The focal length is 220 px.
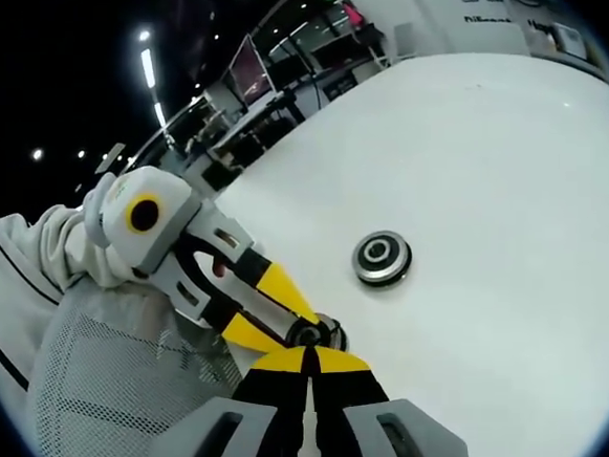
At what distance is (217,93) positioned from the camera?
405.9 cm

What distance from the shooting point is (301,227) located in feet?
0.834

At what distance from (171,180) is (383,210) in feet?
0.600

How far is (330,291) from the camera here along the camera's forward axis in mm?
172

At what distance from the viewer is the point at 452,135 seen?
0.714 feet

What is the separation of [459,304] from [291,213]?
0.222 metres

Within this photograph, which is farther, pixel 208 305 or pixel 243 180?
pixel 243 180

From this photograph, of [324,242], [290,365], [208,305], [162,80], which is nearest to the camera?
[290,365]

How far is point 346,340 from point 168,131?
211.63 inches

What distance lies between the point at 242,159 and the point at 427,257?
156.75 inches

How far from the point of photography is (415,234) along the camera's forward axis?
16.3 centimetres

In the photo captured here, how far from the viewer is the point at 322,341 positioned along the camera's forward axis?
0.125 meters

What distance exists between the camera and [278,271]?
0.141 metres

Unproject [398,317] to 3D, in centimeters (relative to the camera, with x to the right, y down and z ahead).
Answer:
(6.2, 5.8, 12.7)

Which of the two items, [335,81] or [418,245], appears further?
[335,81]

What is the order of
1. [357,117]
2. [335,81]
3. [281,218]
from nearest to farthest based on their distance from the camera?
[281,218], [357,117], [335,81]

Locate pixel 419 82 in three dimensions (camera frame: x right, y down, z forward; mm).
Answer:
(291, -382, 421)

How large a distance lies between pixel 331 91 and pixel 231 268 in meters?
2.208

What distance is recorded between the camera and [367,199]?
8.83 inches

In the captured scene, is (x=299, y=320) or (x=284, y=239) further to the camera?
(x=284, y=239)

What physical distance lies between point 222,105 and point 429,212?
5263 millimetres

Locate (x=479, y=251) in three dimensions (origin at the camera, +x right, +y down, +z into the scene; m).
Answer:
(0.123, 0.015, 0.120)

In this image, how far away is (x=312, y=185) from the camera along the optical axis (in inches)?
12.12
